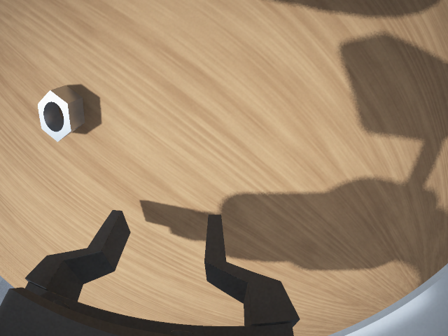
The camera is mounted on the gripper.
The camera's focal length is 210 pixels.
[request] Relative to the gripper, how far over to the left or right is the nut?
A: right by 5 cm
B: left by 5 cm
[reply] B
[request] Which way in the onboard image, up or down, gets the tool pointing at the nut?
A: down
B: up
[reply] B
